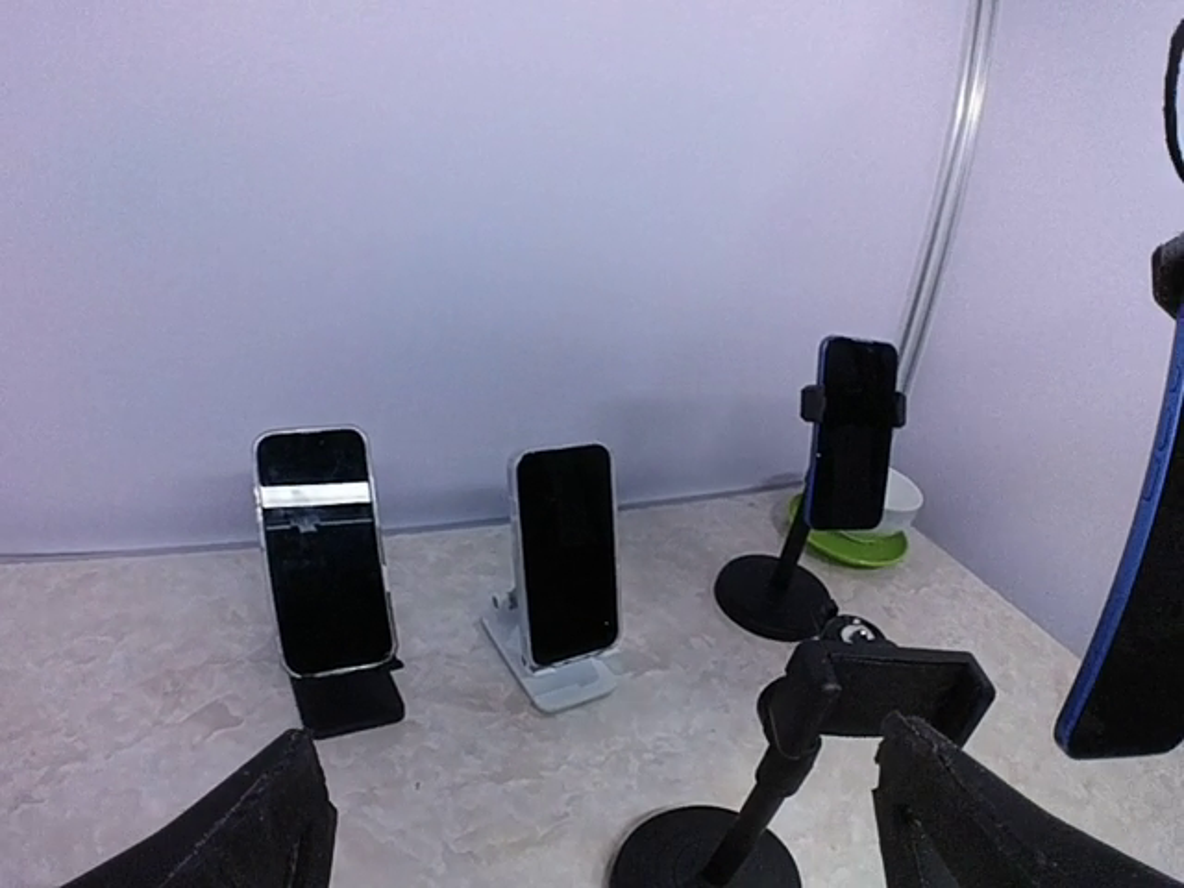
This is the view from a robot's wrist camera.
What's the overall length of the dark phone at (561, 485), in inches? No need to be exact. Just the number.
6

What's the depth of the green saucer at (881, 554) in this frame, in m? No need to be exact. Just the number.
0.67

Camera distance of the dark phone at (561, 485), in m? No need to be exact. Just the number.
0.42

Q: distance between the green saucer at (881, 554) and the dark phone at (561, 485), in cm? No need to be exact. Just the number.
43

